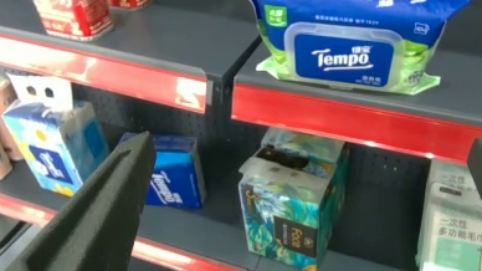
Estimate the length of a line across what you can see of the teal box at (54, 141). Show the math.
Real size ≈ 15.3 cm
Edges: (24, 158), (95, 119)
Size in the image = sqrt((95 - 24)^2 + (158 - 119)^2) = 81 px
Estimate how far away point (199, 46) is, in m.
0.473
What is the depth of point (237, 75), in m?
0.435
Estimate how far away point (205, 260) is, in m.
0.693
